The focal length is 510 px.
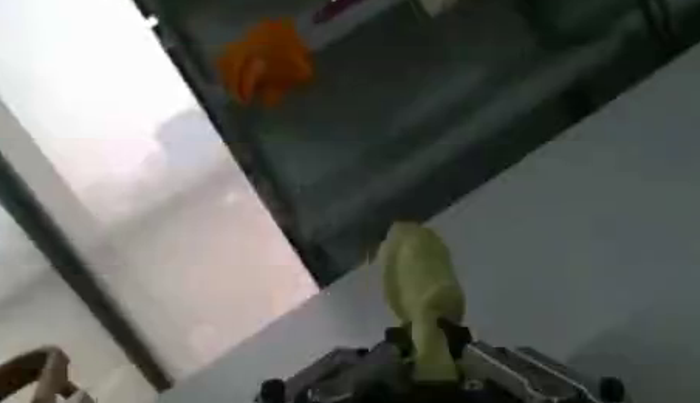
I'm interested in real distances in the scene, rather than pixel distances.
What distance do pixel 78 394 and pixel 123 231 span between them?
3.143 feet

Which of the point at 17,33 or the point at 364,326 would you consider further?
the point at 17,33

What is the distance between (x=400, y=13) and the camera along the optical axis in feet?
4.743

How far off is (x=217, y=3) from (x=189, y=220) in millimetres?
666

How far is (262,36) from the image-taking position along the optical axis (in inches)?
41.87

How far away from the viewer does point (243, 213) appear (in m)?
1.682

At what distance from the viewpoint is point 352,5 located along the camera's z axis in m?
1.167

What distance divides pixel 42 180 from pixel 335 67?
0.949m

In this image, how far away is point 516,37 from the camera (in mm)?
1513

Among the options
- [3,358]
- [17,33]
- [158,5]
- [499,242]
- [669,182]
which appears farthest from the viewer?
[3,358]

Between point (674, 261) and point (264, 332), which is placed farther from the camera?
point (264, 332)

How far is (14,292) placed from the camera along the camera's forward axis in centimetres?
167.8

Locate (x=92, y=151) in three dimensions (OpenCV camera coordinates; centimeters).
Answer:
(-77.1, -15.1, 160.8)

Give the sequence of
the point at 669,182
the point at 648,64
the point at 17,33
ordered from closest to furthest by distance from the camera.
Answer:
the point at 669,182 < the point at 648,64 < the point at 17,33

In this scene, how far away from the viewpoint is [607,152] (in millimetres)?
517

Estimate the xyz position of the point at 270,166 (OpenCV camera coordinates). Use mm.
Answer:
(-220, -97, 1463)

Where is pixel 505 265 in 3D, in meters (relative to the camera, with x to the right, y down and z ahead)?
(0.136, 0.056, 0.434)

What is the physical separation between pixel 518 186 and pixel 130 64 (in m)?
1.351

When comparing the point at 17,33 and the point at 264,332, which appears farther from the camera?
the point at 17,33

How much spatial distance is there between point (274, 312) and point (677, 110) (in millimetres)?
1454

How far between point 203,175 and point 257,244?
0.905 ft

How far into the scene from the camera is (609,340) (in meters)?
0.293

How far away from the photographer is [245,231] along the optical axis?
5.555 feet
